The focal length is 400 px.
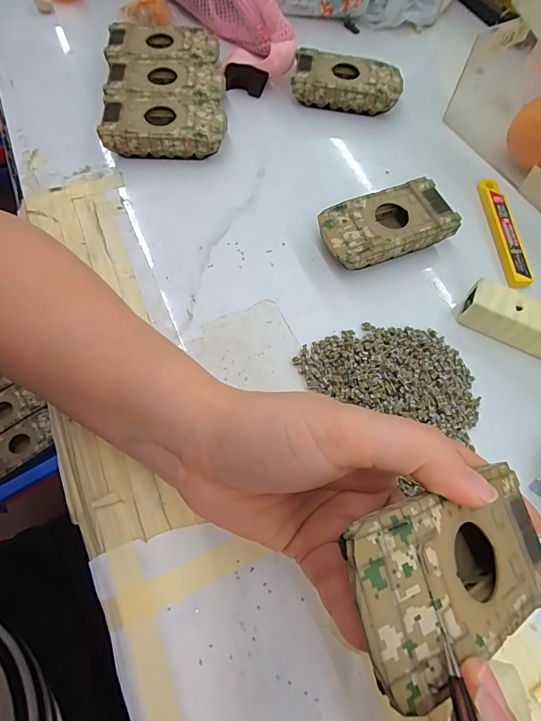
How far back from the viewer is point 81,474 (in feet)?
0.753

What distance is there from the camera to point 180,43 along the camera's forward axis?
365 mm

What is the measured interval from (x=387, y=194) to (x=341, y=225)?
0.152 feet

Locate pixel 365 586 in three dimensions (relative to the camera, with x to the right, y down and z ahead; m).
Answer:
(0.026, 0.063, 0.112)

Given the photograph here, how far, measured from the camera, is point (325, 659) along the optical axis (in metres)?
0.200

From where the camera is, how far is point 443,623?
118 mm

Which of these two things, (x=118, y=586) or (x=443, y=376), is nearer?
(x=118, y=586)

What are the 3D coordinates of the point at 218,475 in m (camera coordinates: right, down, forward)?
(-0.020, 0.044, 0.154)

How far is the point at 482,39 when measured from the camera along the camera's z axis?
12.62 inches

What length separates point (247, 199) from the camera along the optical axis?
0.325 m

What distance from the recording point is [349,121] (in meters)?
0.377

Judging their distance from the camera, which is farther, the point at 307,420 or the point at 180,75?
the point at 180,75

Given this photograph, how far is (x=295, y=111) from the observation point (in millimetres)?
376

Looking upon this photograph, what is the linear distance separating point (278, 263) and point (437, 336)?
0.409 ft

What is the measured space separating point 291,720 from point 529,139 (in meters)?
0.416

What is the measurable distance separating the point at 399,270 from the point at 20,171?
311mm

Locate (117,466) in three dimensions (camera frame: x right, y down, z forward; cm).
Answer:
(-8.6, 6.0, 22.7)

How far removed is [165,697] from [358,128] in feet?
1.435

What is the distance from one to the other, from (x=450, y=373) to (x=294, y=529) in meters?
0.155

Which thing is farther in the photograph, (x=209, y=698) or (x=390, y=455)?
(x=209, y=698)

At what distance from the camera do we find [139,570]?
21.1 cm

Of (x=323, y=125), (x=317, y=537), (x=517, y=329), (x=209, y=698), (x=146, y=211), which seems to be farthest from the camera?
(x=323, y=125)

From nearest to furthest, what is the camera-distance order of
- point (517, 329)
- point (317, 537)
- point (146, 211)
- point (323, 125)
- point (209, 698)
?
point (317, 537) < point (209, 698) < point (517, 329) < point (146, 211) < point (323, 125)
